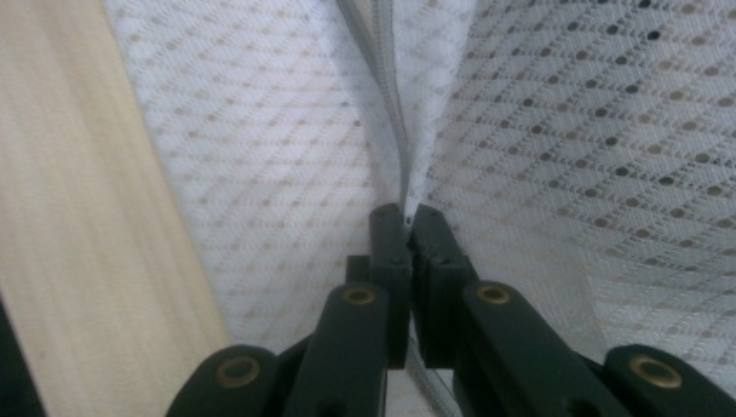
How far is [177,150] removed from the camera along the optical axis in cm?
11.0

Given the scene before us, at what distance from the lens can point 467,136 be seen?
93mm

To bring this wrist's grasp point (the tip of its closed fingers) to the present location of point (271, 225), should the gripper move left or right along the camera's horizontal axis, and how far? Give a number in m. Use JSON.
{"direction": "left", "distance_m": 0.038}

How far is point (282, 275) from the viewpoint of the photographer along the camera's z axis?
11.4cm

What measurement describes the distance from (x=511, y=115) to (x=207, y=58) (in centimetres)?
8.6

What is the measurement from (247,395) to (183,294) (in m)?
0.07

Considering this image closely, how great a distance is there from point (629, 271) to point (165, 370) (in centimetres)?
12.3

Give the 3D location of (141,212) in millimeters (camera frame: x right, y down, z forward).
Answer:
(-66, 1, 109)

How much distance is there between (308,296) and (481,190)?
0.06 meters

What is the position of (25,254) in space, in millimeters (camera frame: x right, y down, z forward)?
(-96, 13, 105)

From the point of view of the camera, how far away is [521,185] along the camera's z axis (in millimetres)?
89

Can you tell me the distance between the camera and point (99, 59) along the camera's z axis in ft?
0.36

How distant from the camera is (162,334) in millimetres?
108

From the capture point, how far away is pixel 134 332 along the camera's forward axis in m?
0.11

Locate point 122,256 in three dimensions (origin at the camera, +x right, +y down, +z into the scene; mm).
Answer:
(-71, 14, 108)

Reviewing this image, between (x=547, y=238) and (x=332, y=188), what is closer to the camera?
(x=547, y=238)

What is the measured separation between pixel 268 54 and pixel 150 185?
0.05 meters

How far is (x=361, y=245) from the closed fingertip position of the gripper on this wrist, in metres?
0.01

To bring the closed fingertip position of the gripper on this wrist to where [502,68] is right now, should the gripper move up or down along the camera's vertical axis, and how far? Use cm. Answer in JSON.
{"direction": "up", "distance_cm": 3.9}

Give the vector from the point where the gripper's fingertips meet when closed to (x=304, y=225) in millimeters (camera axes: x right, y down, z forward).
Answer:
(-28, -1, 4)

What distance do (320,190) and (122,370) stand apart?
76mm

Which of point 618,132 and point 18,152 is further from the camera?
point 18,152

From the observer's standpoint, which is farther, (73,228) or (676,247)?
(73,228)

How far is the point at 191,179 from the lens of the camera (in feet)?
0.36

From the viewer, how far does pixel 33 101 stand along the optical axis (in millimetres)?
108
